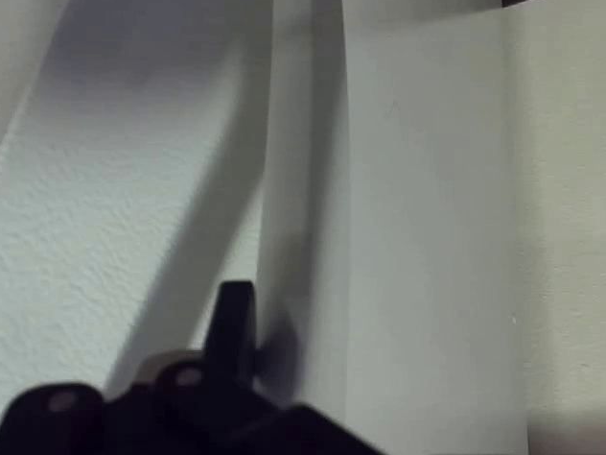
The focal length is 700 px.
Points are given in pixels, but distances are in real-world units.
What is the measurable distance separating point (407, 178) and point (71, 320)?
0.364 metres

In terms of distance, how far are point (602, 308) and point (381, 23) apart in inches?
22.30

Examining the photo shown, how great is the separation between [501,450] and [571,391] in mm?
213

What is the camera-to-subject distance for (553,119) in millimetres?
1074

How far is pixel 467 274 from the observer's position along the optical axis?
0.663 meters

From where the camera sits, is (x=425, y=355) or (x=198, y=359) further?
(x=425, y=355)

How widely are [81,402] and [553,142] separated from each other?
1.041 meters

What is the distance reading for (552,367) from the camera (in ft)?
2.890

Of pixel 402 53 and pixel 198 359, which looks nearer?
pixel 198 359

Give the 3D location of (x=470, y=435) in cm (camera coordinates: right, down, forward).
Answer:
(14.1, 17.5, 58.6)

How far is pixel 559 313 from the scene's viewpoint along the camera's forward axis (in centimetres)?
91.3

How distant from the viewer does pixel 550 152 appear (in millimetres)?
1044

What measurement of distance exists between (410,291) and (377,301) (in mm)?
73

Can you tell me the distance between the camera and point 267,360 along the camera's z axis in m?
0.148

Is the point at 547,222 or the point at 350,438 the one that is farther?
the point at 547,222

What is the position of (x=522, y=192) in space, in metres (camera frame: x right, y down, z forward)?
(0.322, -0.051, 1.028)

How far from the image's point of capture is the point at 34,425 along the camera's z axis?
0.102 m

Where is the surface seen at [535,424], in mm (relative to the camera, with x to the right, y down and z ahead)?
(286, 242, 855)

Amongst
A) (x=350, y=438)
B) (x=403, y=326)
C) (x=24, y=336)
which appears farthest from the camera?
(x=403, y=326)

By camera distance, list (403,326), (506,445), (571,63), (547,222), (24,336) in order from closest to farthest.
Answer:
(24,336), (403,326), (506,445), (547,222), (571,63)

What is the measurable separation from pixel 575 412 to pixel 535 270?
0.657ft

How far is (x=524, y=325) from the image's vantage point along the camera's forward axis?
3.029ft

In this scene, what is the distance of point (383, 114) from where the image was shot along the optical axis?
47.9 cm
